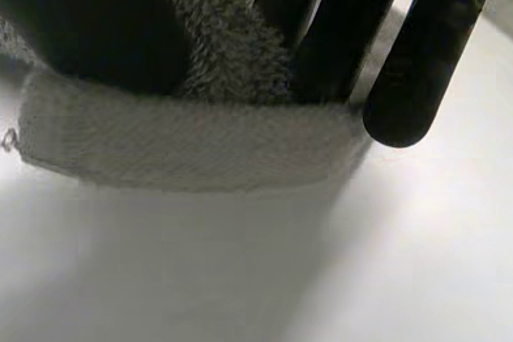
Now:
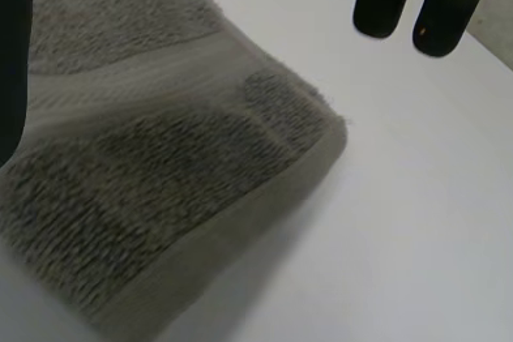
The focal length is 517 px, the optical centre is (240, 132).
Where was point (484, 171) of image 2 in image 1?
out of view
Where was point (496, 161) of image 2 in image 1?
out of view
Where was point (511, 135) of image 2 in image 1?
out of view
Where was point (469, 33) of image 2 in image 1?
out of view
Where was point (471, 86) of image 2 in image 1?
out of view
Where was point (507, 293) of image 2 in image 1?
out of view
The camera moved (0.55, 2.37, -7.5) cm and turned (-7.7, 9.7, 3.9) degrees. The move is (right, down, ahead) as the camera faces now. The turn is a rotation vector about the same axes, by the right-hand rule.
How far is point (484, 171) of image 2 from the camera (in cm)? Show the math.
Same point in image 1: out of view, so can't triangulate
Depth ≈ 40.3 cm
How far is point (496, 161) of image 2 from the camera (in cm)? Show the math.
Same point in image 1: out of view, so can't triangulate
Depth ≈ 42.9 cm
